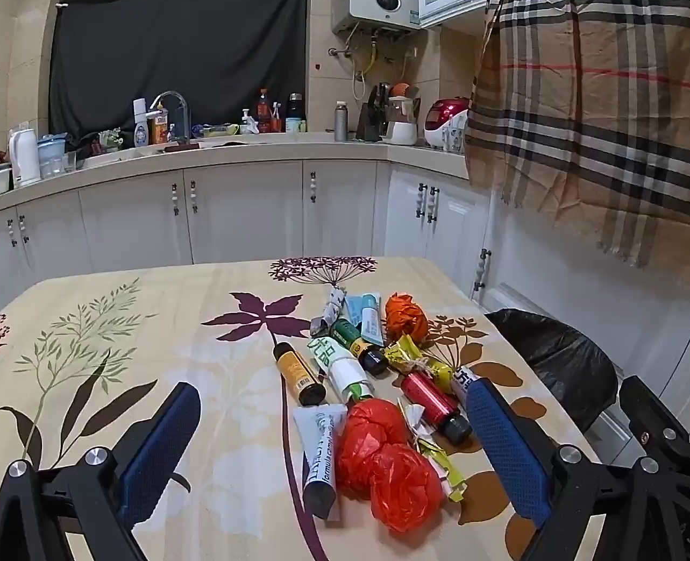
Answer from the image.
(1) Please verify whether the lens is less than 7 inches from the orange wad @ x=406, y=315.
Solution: No
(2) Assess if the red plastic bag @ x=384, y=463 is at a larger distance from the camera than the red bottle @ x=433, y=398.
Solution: No
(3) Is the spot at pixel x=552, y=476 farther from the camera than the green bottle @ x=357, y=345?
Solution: No
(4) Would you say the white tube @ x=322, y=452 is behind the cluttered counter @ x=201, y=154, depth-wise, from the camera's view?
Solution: No
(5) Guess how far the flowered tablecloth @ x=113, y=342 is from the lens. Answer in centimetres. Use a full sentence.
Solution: The flowered tablecloth @ x=113, y=342 lies at roughly 30.3 centimetres from the camera.
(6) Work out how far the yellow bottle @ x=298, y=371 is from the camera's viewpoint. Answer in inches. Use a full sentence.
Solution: In camera coordinates, the yellow bottle @ x=298, y=371 has a depth of 10.4 inches.
